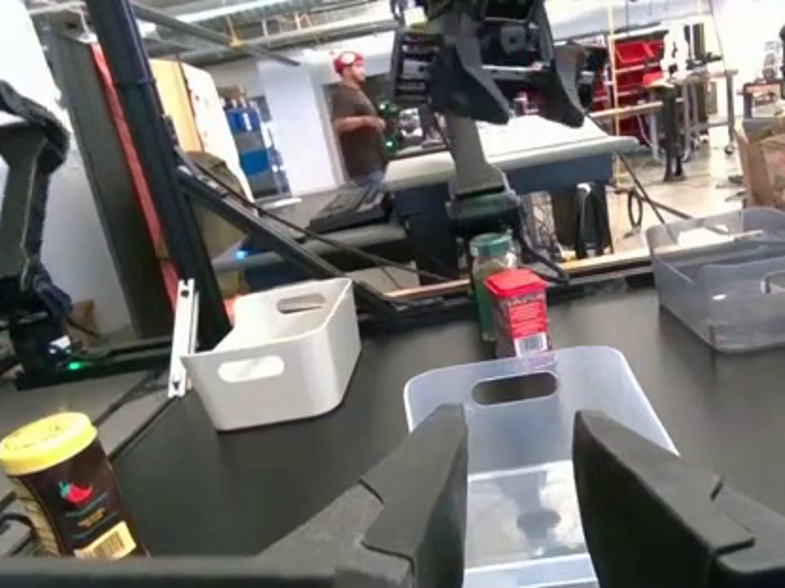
(1) In the camera's view, which direction should the gripper travel to get farther from the yellow-lidded spice jar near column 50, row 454, left or right?
Solution: right
(2) Sweeping left in the camera image, does the gripper travel toward or away from the yellow-lidded spice jar?
Solution: toward
